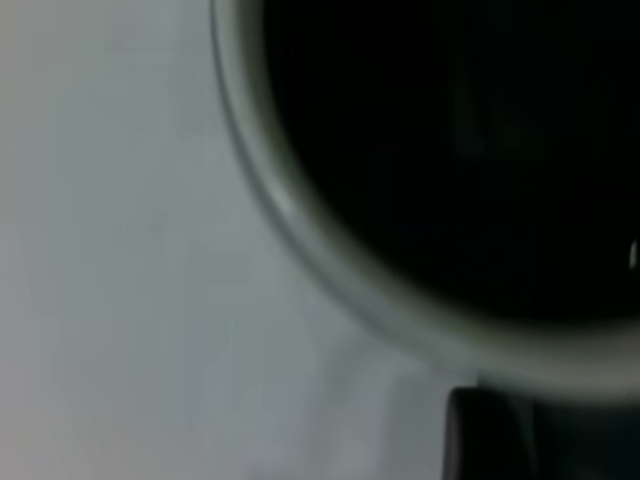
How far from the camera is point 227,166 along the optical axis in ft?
0.640

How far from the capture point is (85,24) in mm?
194

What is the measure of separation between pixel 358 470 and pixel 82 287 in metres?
0.073

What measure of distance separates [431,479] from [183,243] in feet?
0.246

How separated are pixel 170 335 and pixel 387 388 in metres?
0.049

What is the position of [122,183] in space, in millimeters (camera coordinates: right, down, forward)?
(-44, -12, 196)

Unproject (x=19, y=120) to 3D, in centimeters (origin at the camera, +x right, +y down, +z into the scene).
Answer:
(-6.6, -2.6, 19.5)

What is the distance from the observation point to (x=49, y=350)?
0.198 meters

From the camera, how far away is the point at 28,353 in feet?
0.649

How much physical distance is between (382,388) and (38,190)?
0.088m

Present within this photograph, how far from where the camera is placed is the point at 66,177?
196 millimetres

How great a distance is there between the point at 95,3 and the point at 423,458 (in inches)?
4.85

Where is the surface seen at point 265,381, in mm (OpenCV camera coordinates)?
(-12, 31, 198)

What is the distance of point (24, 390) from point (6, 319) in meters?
0.016

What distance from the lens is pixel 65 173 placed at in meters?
0.196

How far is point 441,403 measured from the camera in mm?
198

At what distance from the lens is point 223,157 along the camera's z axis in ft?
0.640

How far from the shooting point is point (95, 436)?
0.651 feet
